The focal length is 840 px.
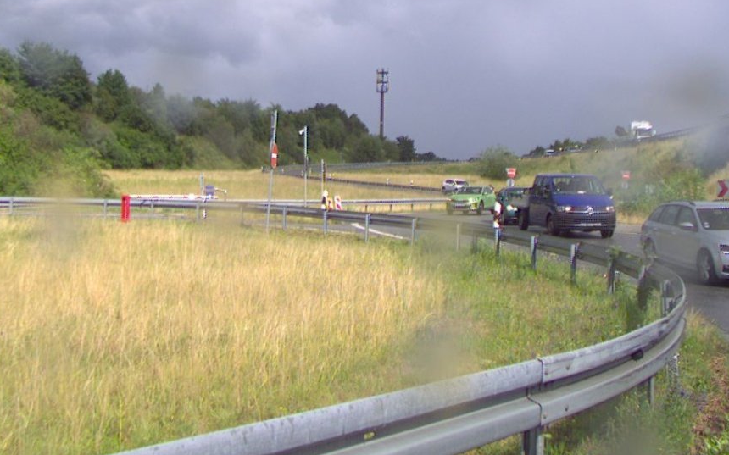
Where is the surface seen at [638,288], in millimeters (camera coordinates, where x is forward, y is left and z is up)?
(12576, -3864, -837)

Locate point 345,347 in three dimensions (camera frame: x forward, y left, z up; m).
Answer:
(8.79, 0.22, -1.20)

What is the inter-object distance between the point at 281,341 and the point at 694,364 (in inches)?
156

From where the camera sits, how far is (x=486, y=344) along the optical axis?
371 inches

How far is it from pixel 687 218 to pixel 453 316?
7.23m

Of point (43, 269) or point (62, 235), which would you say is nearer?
point (43, 269)

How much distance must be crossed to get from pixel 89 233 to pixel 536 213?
1447 centimetres

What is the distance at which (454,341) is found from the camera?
31.3ft

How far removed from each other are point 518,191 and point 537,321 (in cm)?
1946

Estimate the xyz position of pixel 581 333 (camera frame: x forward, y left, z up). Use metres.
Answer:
(10.02, -2.45, -1.16)

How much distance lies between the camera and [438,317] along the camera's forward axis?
11465mm

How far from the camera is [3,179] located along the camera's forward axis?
163 ft

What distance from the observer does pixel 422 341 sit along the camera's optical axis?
9.75 meters

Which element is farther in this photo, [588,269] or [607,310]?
[588,269]

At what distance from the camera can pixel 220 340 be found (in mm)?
9291

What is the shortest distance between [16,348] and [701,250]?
12668 millimetres

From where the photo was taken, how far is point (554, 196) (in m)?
26.7

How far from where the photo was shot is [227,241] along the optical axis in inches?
931

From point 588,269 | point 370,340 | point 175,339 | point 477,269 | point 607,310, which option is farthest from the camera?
point 477,269

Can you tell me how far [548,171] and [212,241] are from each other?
11.2 meters

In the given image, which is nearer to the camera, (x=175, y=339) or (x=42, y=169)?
(x=175, y=339)

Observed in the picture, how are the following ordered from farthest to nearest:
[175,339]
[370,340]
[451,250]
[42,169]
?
[42,169] > [451,250] > [370,340] > [175,339]

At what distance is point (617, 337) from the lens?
9.74m
